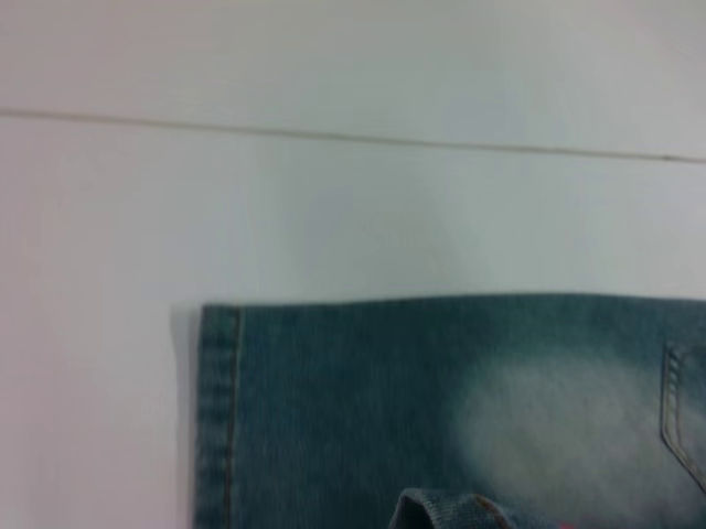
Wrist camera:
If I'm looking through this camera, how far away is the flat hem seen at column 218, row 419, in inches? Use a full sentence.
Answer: The depth of the flat hem seen at column 218, row 419 is 11.0 inches.
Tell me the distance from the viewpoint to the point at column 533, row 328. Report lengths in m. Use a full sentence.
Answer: The estimated depth of the point at column 533, row 328 from the camera is 0.363 meters.
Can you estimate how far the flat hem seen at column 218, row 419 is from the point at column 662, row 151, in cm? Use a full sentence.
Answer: The vector from the point at column 662, row 151 to the flat hem seen at column 218, row 419 has a length of 41.9 centimeters.
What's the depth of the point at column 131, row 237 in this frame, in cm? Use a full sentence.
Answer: Along the camera's viewing axis, the point at column 131, row 237 is 31.2 centimeters out.
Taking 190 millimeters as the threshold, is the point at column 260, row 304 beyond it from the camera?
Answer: Yes
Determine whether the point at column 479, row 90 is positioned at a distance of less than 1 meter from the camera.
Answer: Yes
